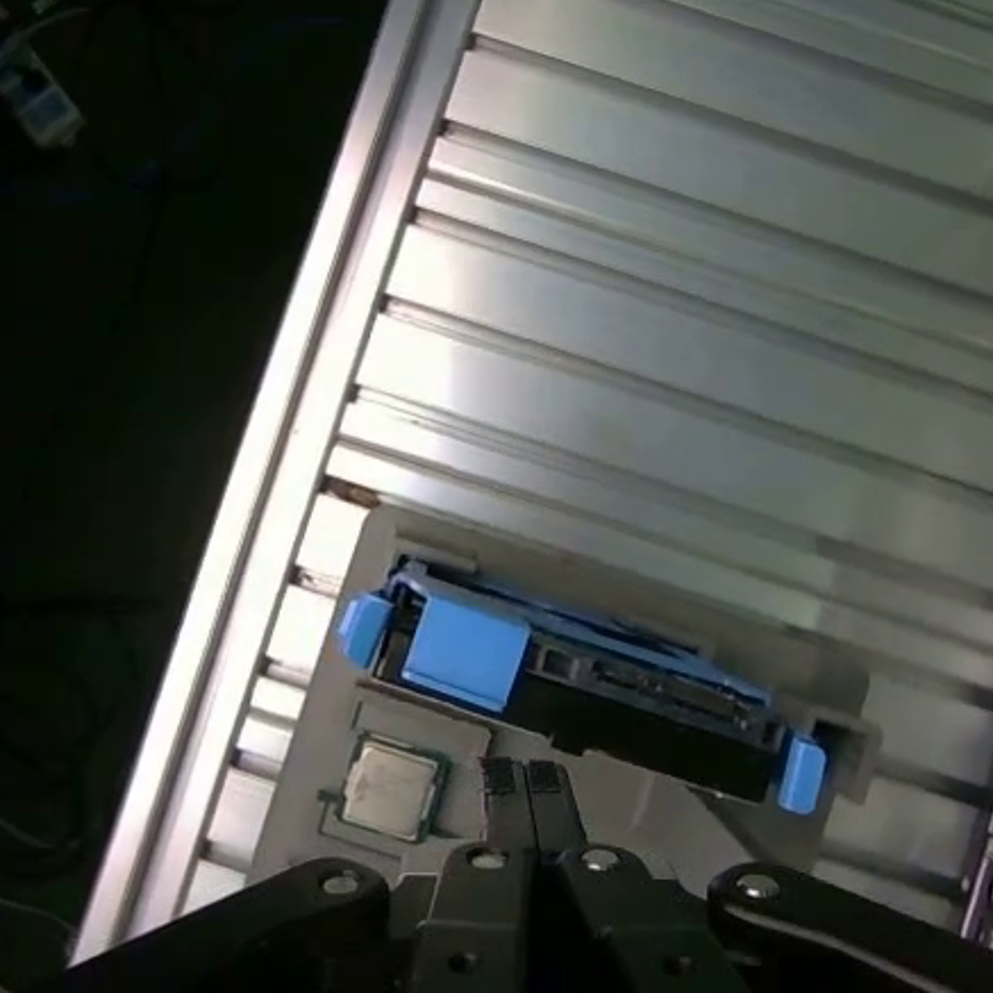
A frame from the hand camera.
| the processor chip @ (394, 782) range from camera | 35.2 cm. |
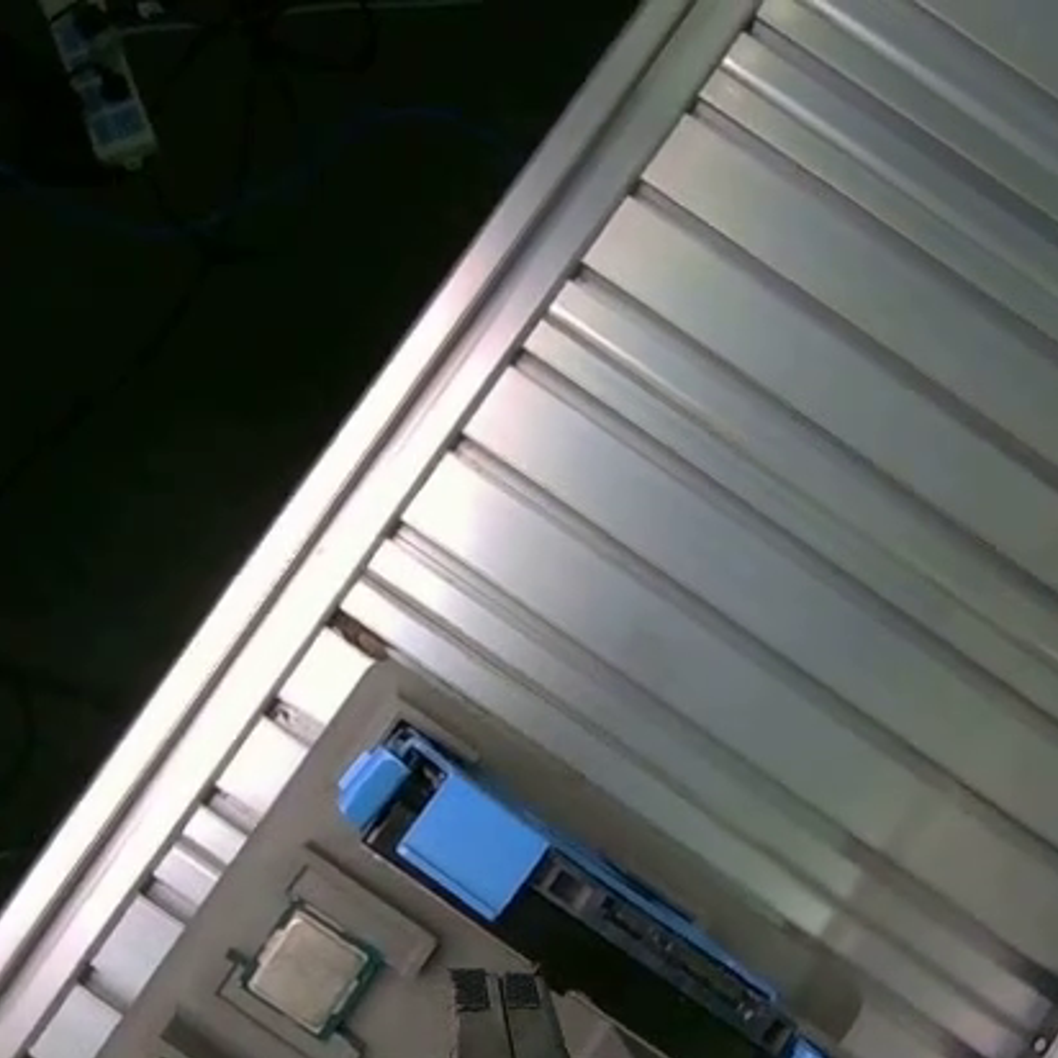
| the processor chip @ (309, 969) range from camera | 35.3 cm. |
